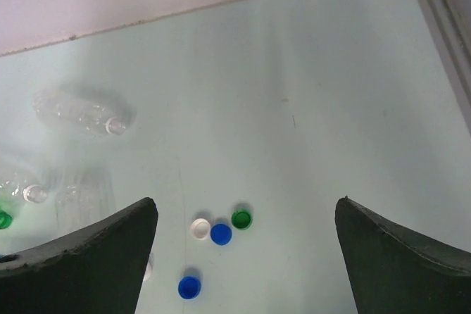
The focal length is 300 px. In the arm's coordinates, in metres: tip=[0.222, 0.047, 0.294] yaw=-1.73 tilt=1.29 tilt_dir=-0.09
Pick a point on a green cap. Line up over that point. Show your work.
Green cap: at (242, 217)
Where the gripper would land: (295, 263)
Offset right in the image ≈ -0.074 m
Offset up in the image ≈ 0.067 m
Image right, in the arm's axes = (cos(yaw), sin(yaw)) = (cos(-1.73), sin(-1.73)) = (-0.159, -0.987)
Image up, in the arm's axes = (-sin(yaw), cos(yaw)) = (0.987, -0.159)
Move = offset right × image right + offset up × image up = -0.074 × (-0.159, -0.987) + 0.067 × (0.987, -0.159) = (0.078, 0.062) m
New position = tip + move = (0.222, 0.047) + (0.078, 0.062) = (0.300, 0.109) m
Length of the move = √(0.078² + 0.062²) = 0.100 m
Lined up before the move (within 0.02 m)? 0.100 ≥ 0.02, so no
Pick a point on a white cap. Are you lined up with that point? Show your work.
White cap: at (201, 224)
Where the gripper would land: (295, 263)
Offset right in the image ≈ -0.138 m
Offset up in the image ≈ 0.059 m
Image right, in the arm's axes = (cos(yaw), sin(yaw)) = (cos(-1.73), sin(-1.73)) = (-0.159, -0.987)
Image up, in the arm's axes = (-sin(yaw), cos(yaw)) = (0.987, -0.159)
Move = offset right × image right + offset up × image up = -0.138 × (-0.159, -0.987) + 0.059 × (0.987, -0.159) = (0.080, 0.127) m
New position = tip + move = (0.222, 0.047) + (0.080, 0.127) = (0.302, 0.174) m
Length of the move = √(0.080² + 0.127²) = 0.150 m
Lined up (within 0.02 m)? 0.150 ≥ 0.02, so no
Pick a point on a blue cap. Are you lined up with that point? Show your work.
Blue cap: at (188, 288)
Where the gripper would land: (295, 263)
Offset right in the image ≈ -0.151 m
Offset up in the image ≈ -0.031 m
Image right, in the arm's axes = (cos(yaw), sin(yaw)) = (cos(-1.73), sin(-1.73)) = (-0.159, -0.987)
Image up, in the arm's axes = (-sin(yaw), cos(yaw)) = (0.987, -0.159)
Move = offset right × image right + offset up × image up = -0.151 × (-0.159, -0.987) + (-0.031) × (0.987, -0.159) = (-0.007, 0.154) m
New position = tip + move = (0.222, 0.047) + (-0.007, 0.154) = (0.215, 0.201) m
Length of the move = √((-0.007)² + 0.154²) = 0.154 m
Lined up (within 0.02 m)? 0.154 ≥ 0.02, so no
